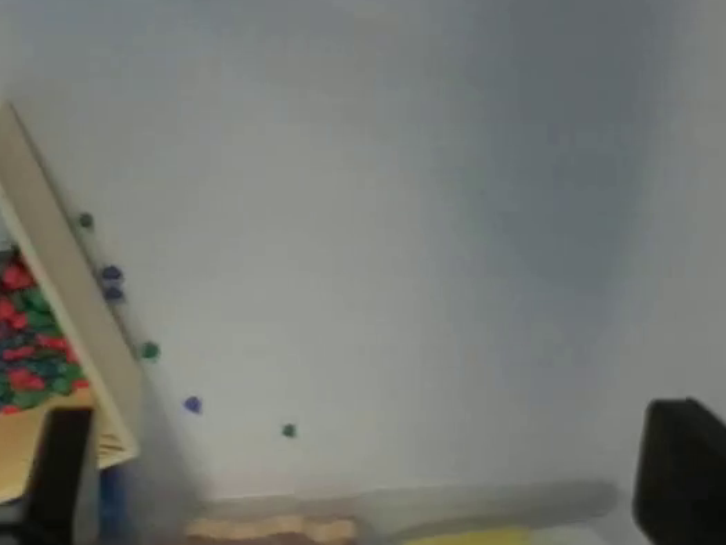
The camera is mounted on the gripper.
Please estimate how far pixel (444, 455) lies from pixel (56, 201). I need it in m. Just the number.
0.220
How far away from the viewer does pixel (177, 112) sit (m)? Just the number.
0.388
How far does pixel (444, 455) lie from the point of view of this shot (m)? Just the number.
0.491
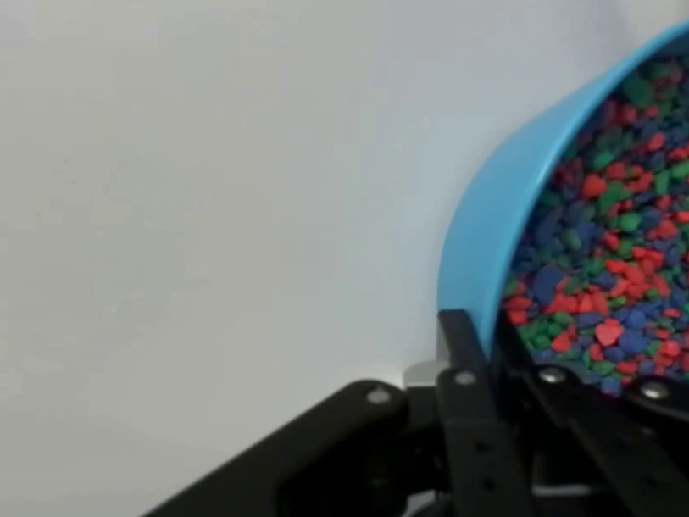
Please estimate how far pixel (303, 319) lies from pixel (205, 26). I need it in m. Just the number.
0.092
How far away from the viewer does pixel (288, 314) sit (m)? Just the number.
0.199
How far does pixel (456, 419) lie from the point of view of this shot (m)? Just the number.
0.105
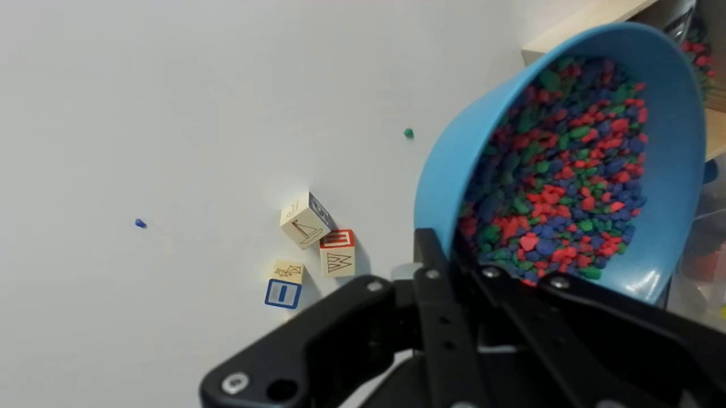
Please estimate how far the blue bowl at (672, 187) lies from pixel (628, 162). I need it in m. Just the number.
0.027
How far away from the viewer does pixel (347, 221) sit (m)? Just the number.
0.376
How far does pixel (84, 228) lie from the point of view of this shot (m)? Just the number.
0.357
